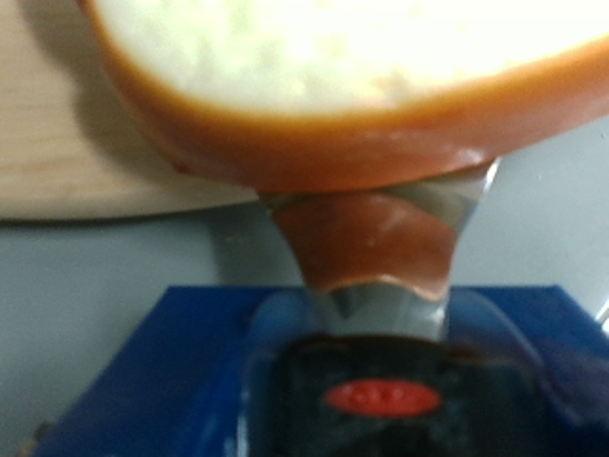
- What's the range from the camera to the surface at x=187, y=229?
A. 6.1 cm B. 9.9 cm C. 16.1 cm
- B
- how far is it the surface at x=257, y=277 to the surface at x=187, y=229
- 1.5 cm
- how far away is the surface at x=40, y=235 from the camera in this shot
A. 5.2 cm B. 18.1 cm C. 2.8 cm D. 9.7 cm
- D
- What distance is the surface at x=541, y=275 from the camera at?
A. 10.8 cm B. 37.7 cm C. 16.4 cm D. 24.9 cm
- A
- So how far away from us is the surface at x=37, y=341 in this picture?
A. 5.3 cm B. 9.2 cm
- B
